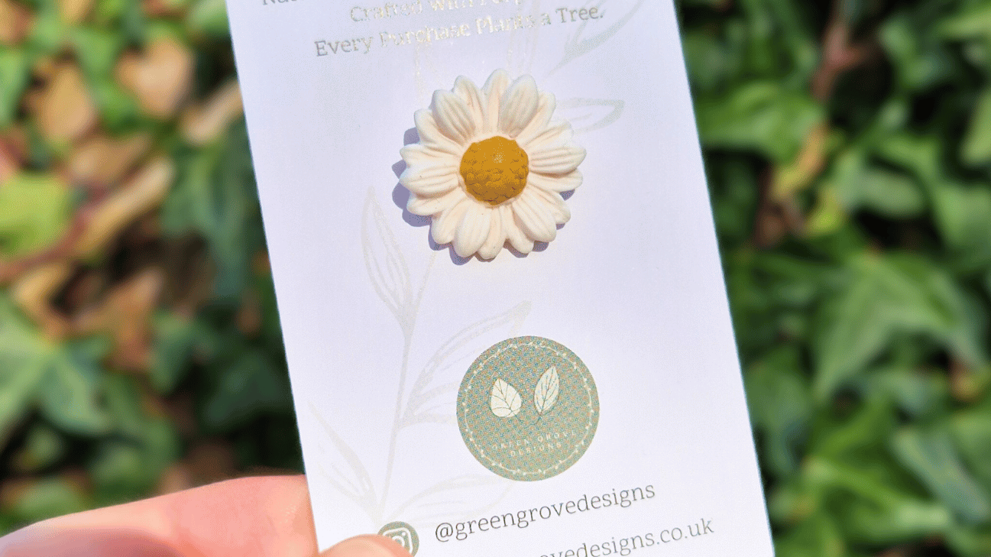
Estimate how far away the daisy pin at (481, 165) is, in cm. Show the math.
Edges: (495, 70), (495, 257)
Physical size ≈ 2.3 cm
Apparent size = 257 - 70 = 187 px
Focal length ≈ 1580 px
Distance = focal length · physical size / apparent size = 1580 · 2.3 / 187 = 19.4 cm
